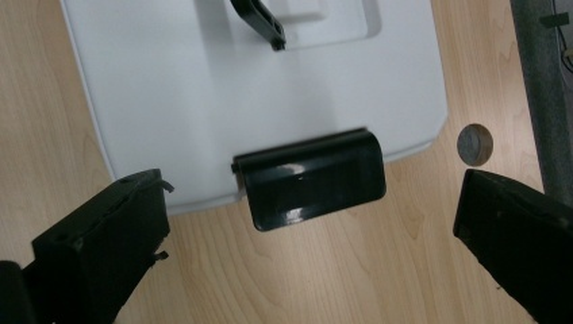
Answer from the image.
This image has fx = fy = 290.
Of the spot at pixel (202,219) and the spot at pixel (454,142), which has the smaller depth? the spot at pixel (202,219)
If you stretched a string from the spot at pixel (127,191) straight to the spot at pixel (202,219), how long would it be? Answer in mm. approximately 206 mm
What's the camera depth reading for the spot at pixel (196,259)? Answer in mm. approximately 271 mm
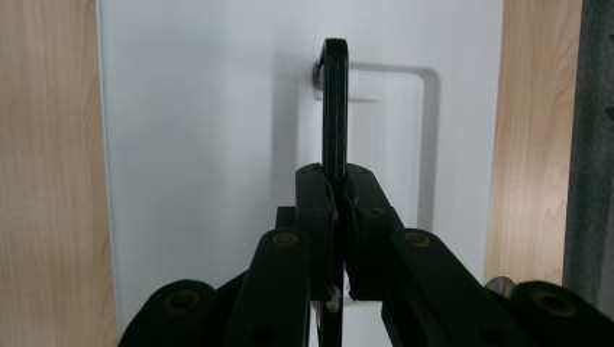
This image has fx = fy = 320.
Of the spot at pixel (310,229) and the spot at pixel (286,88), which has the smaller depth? the spot at pixel (310,229)
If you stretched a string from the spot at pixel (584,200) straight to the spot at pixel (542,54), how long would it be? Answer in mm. approximately 1131 mm
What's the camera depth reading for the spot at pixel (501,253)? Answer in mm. approximately 340 mm
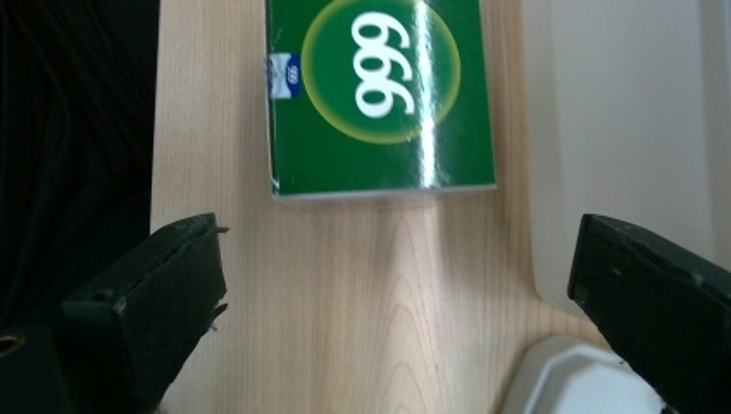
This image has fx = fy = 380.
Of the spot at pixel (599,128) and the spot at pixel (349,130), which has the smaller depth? the spot at pixel (349,130)
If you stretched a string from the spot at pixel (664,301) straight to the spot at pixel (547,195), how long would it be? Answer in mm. approximately 148 mm
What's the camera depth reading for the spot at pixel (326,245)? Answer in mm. approximately 193 mm
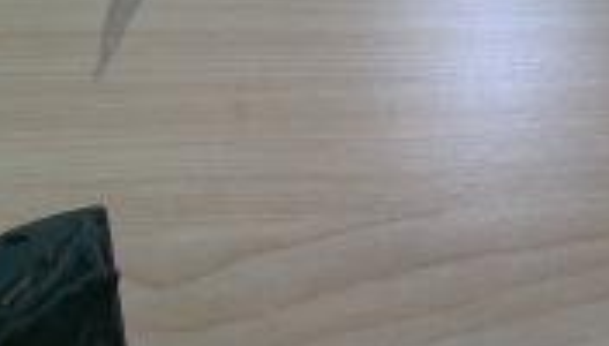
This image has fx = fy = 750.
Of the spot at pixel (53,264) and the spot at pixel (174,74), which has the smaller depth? the spot at pixel (53,264)
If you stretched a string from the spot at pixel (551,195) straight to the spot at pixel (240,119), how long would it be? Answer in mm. approximately 75 mm
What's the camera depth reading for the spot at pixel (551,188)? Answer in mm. approximately 162 mm
